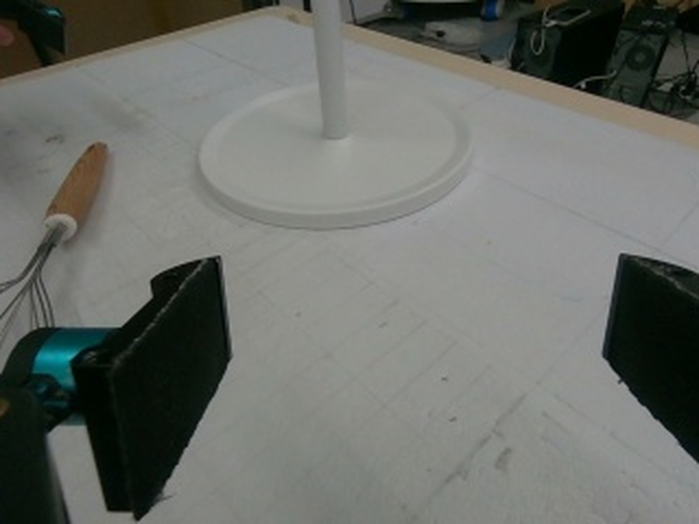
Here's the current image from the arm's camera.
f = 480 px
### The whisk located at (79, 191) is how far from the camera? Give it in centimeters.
Around 31.8 centimeters

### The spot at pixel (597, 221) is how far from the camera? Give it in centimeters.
Around 28.3 centimeters

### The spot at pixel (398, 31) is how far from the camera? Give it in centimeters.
Around 259.1 centimeters

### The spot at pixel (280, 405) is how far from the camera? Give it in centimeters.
Around 20.8 centimeters

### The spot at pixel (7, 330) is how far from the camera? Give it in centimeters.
Around 25.3 centimeters

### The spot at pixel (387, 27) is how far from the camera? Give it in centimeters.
Around 265.7 centimeters

